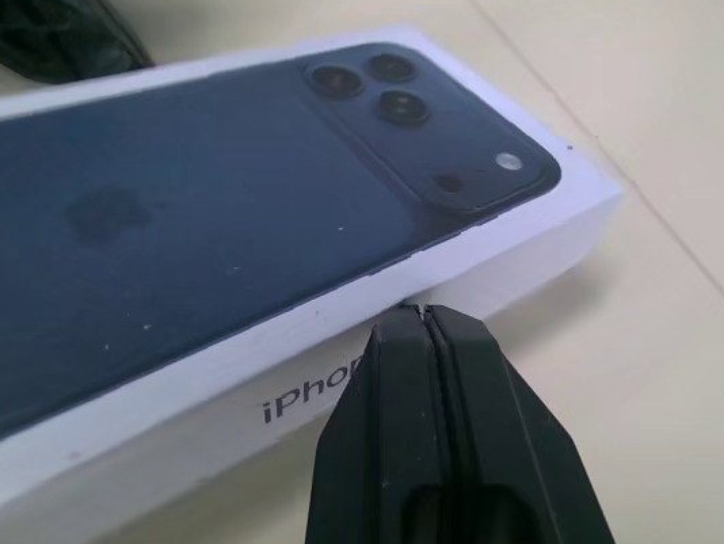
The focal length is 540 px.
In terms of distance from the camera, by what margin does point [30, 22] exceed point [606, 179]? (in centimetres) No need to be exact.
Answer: 2
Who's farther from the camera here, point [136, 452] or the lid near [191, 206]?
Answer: lid near [191, 206]
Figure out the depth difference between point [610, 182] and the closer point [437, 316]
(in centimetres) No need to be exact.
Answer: 4
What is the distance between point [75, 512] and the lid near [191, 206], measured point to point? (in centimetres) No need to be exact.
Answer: 6
